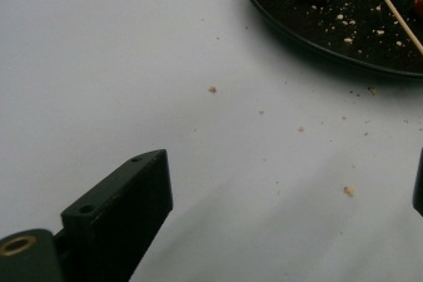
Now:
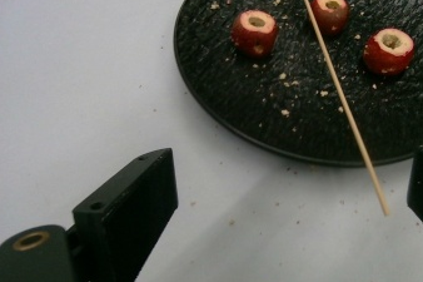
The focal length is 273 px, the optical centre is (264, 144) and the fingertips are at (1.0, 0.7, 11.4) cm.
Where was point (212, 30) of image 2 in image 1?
out of view
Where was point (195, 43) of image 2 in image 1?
out of view
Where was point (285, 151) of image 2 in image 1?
[356, 59]
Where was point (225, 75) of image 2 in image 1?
[289, 9]
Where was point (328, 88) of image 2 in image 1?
[384, 28]
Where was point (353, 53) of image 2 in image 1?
[402, 5]
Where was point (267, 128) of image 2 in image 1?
[335, 47]
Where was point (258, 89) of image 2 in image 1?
[319, 23]
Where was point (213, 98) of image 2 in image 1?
[282, 19]
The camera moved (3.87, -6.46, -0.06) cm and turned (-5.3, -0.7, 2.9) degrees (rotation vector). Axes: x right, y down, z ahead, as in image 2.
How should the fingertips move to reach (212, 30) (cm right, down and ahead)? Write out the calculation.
In image 1: out of view, so can't triangulate
Depth by eye: about 19.2 cm
Right of the camera = (x - centre x) * depth / focal length = (212 - 264) * 19.2 / 273 = -3.7 cm
Down from the camera = (y - centre y) * depth / focal length = (30 - 144) * 19.2 / 273 = -8.0 cm
Offset = (right, down, depth) - fingertips = (-3.7, -8.0, 19.2) - (1.0, 0.7, 11.4) = (-4.7, -8.7, 7.8) cm
Between the fingers? no
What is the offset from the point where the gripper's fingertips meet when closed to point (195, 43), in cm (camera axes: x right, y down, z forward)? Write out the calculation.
In image 1: out of view, so can't triangulate
Depth by eye: about 18.0 cm
Right of the camera = (x - centre x) * depth / focal length = (195 - 264) * 18.0 / 273 = -4.5 cm
Down from the camera = (y - centre y) * depth / focal length = (43 - 144) * 18.0 / 273 = -6.7 cm
Offset = (right, down, depth) - fingertips = (-4.5, -6.7, 18.0) - (1.0, 0.7, 11.4) = (-5.5, -7.4, 6.6) cm
Between the fingers? no
